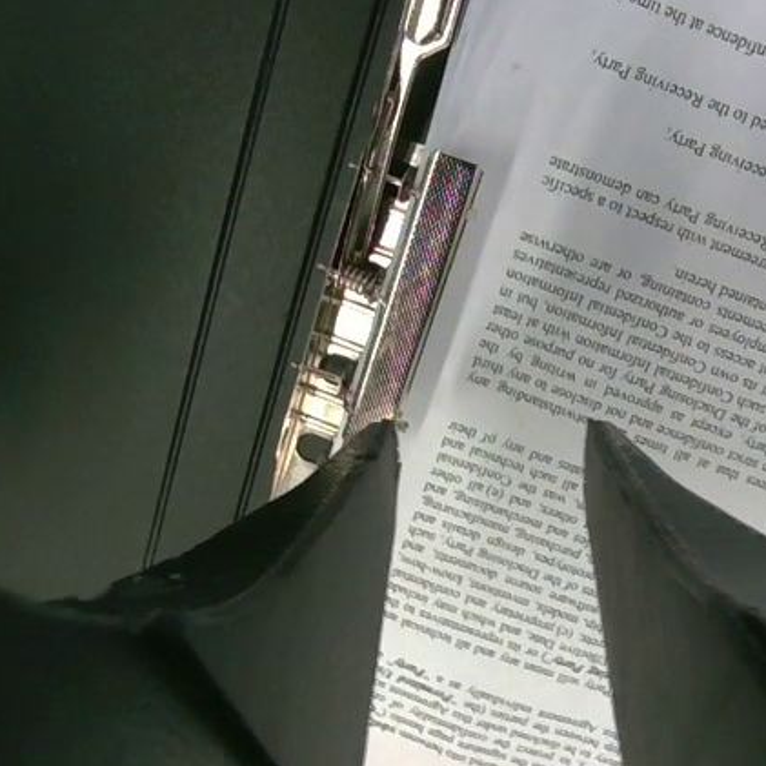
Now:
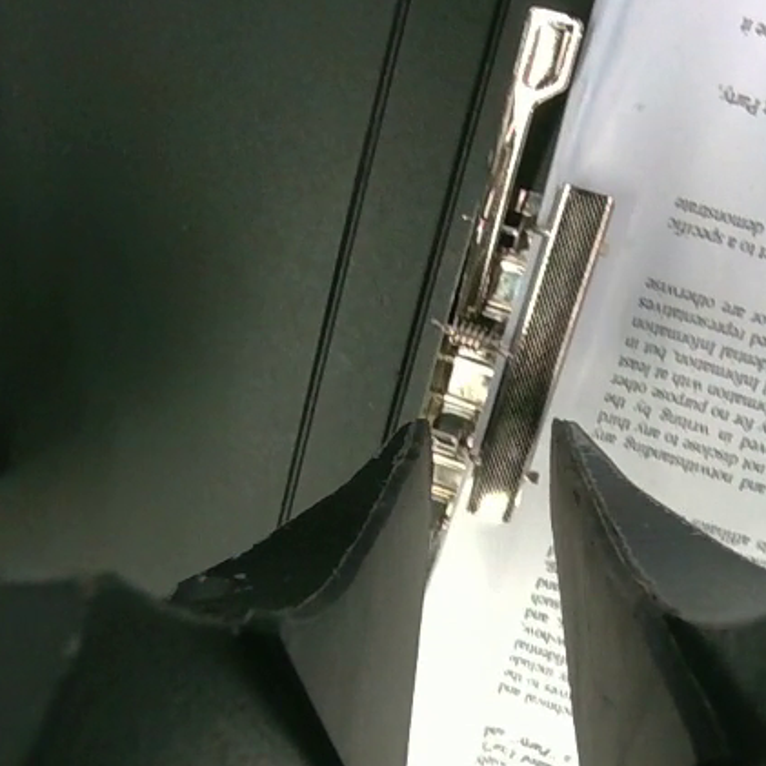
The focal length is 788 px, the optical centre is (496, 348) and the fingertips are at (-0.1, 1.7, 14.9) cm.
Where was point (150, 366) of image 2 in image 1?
[40, 297]
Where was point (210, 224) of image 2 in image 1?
[101, 158]
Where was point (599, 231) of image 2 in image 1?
[476, 185]
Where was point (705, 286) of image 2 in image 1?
[575, 242]
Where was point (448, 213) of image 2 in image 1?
[337, 160]
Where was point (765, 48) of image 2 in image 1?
[636, 15]
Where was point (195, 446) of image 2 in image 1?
[86, 379]
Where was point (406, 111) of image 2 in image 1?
[298, 57]
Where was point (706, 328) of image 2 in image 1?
[575, 281]
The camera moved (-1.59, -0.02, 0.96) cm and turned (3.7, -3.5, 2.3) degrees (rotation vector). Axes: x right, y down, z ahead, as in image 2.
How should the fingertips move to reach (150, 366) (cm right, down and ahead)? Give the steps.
In image 1: (40, 297)
Lens distortion: small
Corrected for the turn = (40, 297) rotated by (-3.7, 3.5, -2.3) degrees = (102, 366)
Parallax in x = 102 - 150 = -48 px
Pixels from centre = 102 - 496 = -394 px
Depth = (focal length * move right - pixels from centre * move ahead) / parallax = (788 * (-1.59) - (-394) * 0.96) / (-48) = (-1252.92 - (-378.24)) / (-48) = -874.68 / (-48) = 18.2 cm
Right of the camera = (x - centre x) * depth / focal length = (150 - 496) * 18.2 / 788 = -8.0 cm
Down from the camera = (y - centre y) * depth / focal length = (366 - 348) * 18.2 / 788 = 0.4 cm
Offset = (right, down, depth) - fingertips = (-8.0, 0.4, 18.2) - (-0.1, 1.7, 14.9) = (-7.9, -1.3, 3.3) cm
Between the fingers? no
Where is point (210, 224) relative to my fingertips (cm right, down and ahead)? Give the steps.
In image 1: (101, 158)
Lens distortion: small
Corrected for the turn = (101, 158) rotated by (-3.7, 3.5, -2.3) degrees = (158, 230)
Parallax in x = 158 - 210 = -52 px
Pixels from centre = 158 - 496 = -338 px
Depth = (focal length * move right - pixels from centre * move ahead) / parallax = (788 * (-1.59) - (-338) * 0.96) / (-52) = (-1252.92 - (-324.48)) / (-52) = -928.44 / (-52) = 17.9 cm
Right of the camera = (x - centre x) * depth / focal length = (210 - 496) * 17.9 / 788 = -6.5 cm
Down from the camera = (y - centre y) * depth / focal length = (224 - 348) * 17.9 / 788 = -2.8 cm
Offset = (right, down, depth) - fingertips = (-6.5, -2.8, 17.9) - (-0.1, 1.7, 14.9) = (-6.4, -4.5, 3.0) cm
Between the fingers? no
